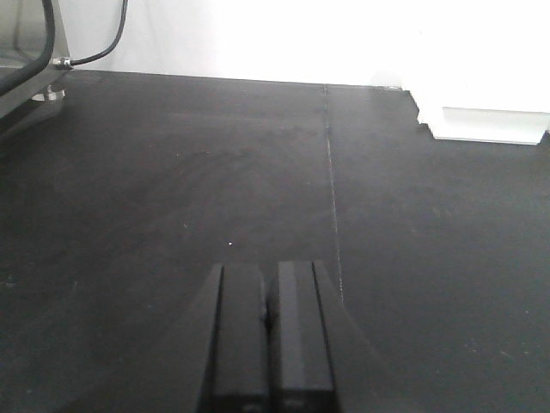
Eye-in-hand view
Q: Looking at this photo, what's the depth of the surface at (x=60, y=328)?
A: 11.3 inches
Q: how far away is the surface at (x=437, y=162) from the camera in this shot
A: 19.7 inches
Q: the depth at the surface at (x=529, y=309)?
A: 12.3 inches
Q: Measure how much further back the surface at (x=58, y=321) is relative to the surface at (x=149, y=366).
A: 8.7 inches
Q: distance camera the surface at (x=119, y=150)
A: 20.0 inches
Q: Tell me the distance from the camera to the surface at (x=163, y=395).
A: 2.5 inches
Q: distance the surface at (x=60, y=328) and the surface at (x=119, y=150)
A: 10.4 inches
